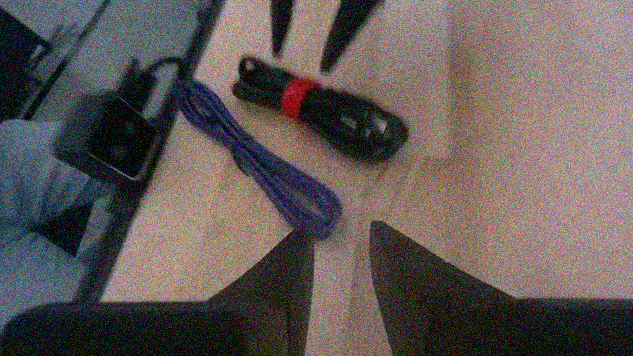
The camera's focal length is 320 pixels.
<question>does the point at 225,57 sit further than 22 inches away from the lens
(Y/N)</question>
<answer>N</answer>
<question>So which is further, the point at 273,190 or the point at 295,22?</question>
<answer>the point at 295,22</answer>
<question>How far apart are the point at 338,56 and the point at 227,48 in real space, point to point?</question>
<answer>5.3 inches</answer>
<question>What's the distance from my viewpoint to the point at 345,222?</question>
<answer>6.9 inches</answer>
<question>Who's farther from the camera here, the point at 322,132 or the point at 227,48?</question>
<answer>the point at 227,48</answer>
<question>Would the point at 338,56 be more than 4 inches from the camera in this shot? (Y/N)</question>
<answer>Y</answer>
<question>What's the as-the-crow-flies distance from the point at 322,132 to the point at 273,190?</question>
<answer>1.8 inches</answer>
